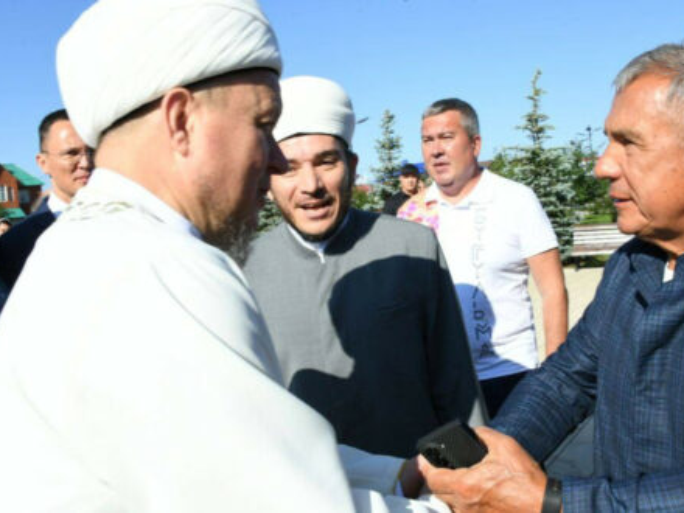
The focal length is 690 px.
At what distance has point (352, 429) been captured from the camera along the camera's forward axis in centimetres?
272

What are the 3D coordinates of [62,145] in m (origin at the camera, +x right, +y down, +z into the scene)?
(-1.90, -0.76, 4.80)

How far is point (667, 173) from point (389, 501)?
3.79 ft

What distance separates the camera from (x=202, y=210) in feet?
4.85

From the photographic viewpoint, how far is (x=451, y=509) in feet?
6.24

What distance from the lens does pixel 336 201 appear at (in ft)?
9.44

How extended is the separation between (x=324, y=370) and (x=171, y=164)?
1.50m

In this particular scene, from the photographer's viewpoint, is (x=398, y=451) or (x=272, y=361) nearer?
(x=272, y=361)

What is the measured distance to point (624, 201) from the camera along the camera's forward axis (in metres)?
2.02

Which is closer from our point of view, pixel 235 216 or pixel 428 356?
pixel 235 216

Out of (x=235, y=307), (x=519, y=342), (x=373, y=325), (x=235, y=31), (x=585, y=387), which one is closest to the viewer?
(x=235, y=307)

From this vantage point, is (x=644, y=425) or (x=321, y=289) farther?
(x=321, y=289)

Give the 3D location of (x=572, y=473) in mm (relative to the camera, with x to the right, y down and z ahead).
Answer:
(1719, 1617, 5050)

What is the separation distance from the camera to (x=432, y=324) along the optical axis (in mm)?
2838

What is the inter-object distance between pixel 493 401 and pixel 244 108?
2.80 m

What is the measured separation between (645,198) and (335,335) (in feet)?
4.38

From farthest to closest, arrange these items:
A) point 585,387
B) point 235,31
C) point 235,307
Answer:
point 585,387 > point 235,31 > point 235,307

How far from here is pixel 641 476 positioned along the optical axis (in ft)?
5.73

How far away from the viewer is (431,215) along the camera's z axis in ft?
15.0

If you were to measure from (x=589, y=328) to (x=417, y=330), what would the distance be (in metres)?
0.74

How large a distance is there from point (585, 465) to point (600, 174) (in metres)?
3.77

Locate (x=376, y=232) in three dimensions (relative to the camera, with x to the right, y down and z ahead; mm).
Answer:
(149, -102, 2920)

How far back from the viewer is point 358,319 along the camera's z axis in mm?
2744
